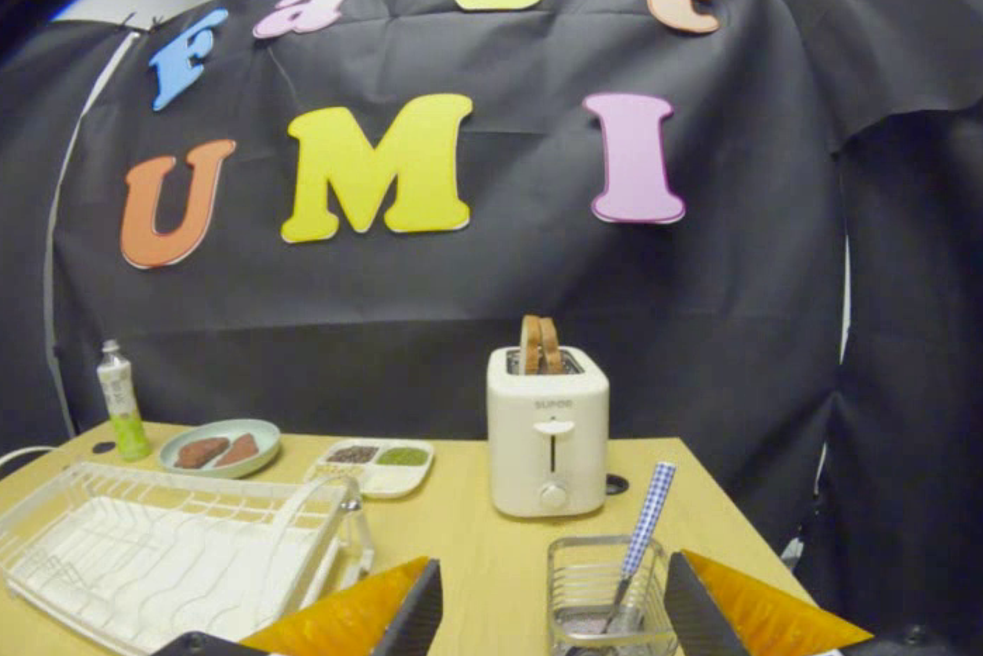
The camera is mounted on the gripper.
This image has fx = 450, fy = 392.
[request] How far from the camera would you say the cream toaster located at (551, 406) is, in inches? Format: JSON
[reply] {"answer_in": 17.3}
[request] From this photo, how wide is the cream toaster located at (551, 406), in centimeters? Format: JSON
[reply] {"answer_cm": 12.2}
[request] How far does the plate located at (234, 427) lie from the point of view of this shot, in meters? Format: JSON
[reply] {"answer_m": 0.652}
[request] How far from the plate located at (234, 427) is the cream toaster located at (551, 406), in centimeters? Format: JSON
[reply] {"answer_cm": 60.6}
